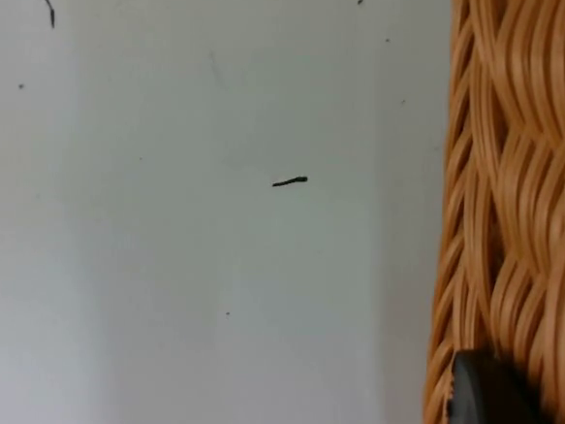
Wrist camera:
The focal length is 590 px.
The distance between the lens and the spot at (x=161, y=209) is 22 cm.
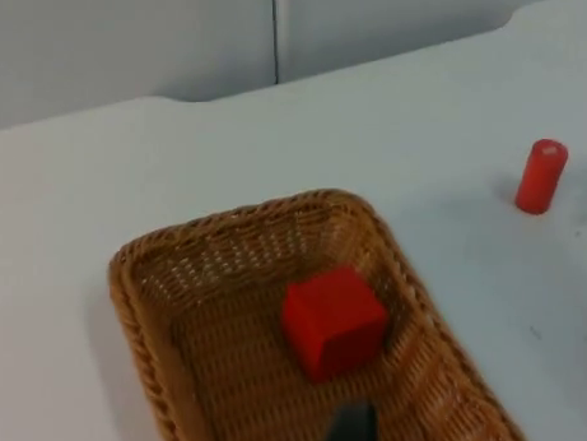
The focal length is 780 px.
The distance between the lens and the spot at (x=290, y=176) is 68 cm.
